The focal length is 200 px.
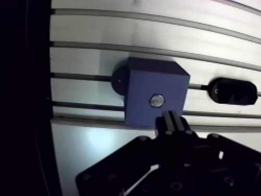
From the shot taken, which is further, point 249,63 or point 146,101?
point 249,63

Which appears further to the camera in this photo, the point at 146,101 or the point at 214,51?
the point at 214,51

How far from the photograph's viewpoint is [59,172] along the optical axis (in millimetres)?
366

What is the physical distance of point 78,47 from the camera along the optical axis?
28.9 centimetres

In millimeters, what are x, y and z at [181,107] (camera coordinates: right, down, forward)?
(66, 13, 256)

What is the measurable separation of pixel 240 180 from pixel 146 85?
0.569 ft

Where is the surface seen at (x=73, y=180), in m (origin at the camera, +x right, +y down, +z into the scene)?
(-0.118, 0.169, 0.378)

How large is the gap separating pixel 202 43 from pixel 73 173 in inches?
13.31

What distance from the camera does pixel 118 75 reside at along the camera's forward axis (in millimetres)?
297

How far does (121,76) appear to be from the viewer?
0.975 ft

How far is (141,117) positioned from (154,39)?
11.6 cm

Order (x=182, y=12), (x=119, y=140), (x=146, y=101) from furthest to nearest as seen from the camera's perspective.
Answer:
(x=119, y=140)
(x=182, y=12)
(x=146, y=101)

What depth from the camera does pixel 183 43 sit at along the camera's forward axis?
29.0cm

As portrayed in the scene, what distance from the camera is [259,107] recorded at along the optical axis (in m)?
0.346

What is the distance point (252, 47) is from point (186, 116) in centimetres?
17.4

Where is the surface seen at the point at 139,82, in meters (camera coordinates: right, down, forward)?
(0.011, -0.019, 0.239)

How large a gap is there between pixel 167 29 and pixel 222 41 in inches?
3.75

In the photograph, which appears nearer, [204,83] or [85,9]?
[85,9]

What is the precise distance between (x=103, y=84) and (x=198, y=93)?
0.520 ft

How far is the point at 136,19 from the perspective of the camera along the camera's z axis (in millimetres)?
272

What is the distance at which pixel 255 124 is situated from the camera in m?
0.364

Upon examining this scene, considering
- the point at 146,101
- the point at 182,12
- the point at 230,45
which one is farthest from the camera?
the point at 230,45

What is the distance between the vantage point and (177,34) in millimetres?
285
